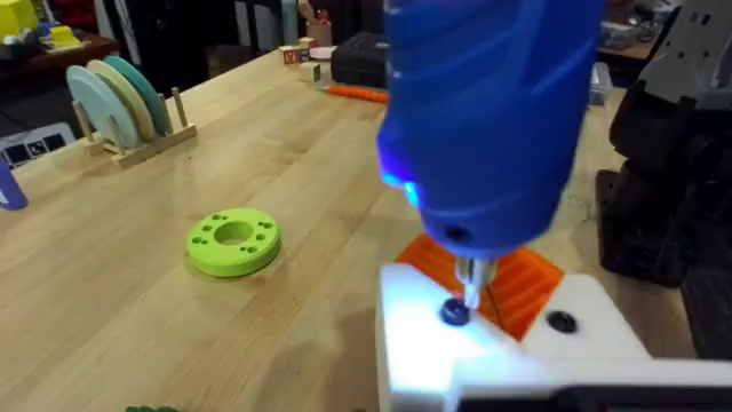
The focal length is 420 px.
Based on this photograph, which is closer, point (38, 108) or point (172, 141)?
point (172, 141)

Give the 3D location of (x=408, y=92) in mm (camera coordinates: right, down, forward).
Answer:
(12, -31, 110)

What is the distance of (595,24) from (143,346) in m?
0.36

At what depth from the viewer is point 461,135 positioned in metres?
0.10

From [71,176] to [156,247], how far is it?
0.681ft

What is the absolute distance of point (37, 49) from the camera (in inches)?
48.74

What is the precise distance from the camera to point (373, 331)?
0.35 metres

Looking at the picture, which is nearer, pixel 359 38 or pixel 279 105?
pixel 279 105

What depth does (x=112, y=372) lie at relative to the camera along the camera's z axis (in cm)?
31.2

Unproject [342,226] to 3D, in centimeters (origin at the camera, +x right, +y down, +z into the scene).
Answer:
(-2.2, 1.8, 46.1)

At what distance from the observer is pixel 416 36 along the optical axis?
103 millimetres

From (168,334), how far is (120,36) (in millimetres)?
2772

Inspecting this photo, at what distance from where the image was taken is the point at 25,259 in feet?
1.34

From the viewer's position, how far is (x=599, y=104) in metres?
0.77

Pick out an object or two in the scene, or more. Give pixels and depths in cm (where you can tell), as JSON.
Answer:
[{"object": "holder", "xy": [158, 147], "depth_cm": 57.8}, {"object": "dark screw", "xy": [455, 313]}, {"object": "lime-green round disc", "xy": [233, 242], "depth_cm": 42.9}]

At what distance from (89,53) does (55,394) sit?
138.3 centimetres

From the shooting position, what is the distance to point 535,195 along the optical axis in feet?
0.38

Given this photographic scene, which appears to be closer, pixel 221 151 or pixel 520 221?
pixel 520 221
